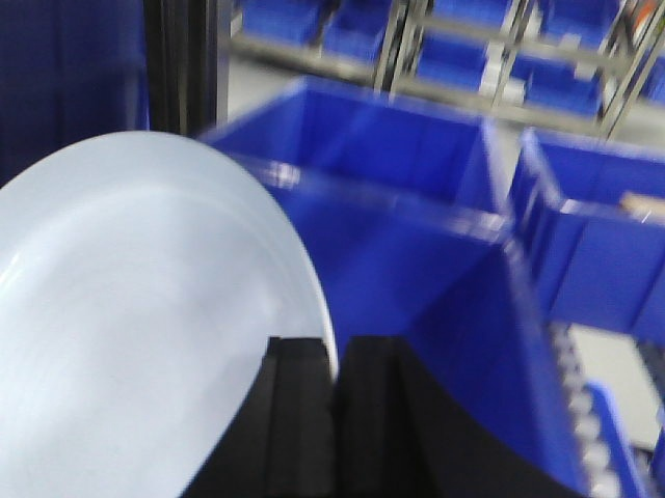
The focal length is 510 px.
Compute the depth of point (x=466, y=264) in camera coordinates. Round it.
I'd say 50 centimeters.

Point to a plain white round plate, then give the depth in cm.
(x=136, y=343), 19 centimeters

